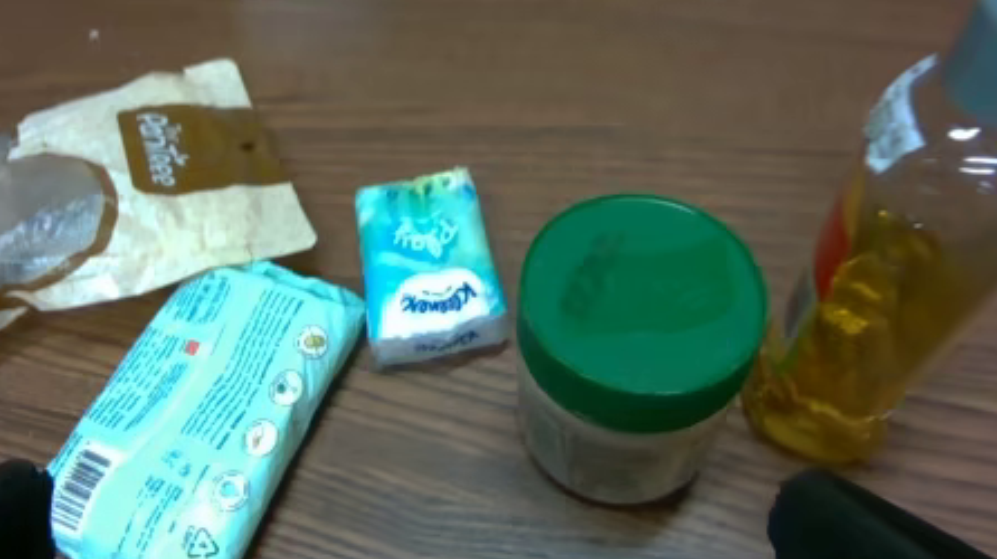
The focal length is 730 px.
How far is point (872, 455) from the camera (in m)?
0.241
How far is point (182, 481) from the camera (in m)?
0.234
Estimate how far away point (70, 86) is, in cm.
41.3
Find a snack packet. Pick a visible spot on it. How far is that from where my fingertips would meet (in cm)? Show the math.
Where the fingertips would meet: at (432, 502), depth ≈ 9.5 cm
Snack packet: at (428, 269), depth ≈ 27.7 cm
Forward = object depth − fingertip depth = 27.7 − 9.5 = 18.2 cm
Right of the fingertips ≈ -0.2 cm
Down from the fingertips ≈ -2.2 cm
Distance = √(forward² + right² + down²) = √(18.2² + (-0.2)² + (-2.2)²) = 18.3 cm
